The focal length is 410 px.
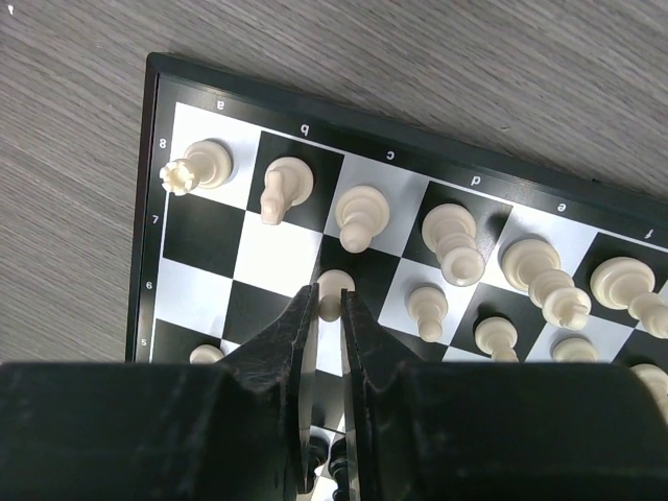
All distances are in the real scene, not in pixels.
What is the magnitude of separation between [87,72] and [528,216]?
180mm

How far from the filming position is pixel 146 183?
0.159 metres

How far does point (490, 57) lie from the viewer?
143mm

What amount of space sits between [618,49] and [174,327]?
8.00 inches

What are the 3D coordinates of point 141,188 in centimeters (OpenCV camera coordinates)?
(-7.7, -2.4, 16.2)

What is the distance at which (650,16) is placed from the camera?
0.436 ft

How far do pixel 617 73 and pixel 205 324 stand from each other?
0.186 meters

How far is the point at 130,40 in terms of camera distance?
0.512 feet

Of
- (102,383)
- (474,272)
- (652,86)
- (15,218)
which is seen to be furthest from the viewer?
(15,218)

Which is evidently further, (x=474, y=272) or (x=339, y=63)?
(x=339, y=63)

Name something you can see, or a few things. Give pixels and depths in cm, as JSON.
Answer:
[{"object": "board", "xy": [199, 235], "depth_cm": 16.5}, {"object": "white pawn", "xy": [334, 281], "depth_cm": 15.8}]

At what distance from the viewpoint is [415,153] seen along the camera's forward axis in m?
0.142

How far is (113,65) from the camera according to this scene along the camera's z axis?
16.0cm

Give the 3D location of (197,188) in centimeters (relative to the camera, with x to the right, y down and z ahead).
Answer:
(-5.3, -2.4, 15.8)

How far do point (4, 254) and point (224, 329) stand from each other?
0.122 meters

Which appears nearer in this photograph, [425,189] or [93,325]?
[425,189]

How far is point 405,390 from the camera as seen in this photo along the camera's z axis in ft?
0.130

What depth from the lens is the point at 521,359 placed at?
16.7 cm
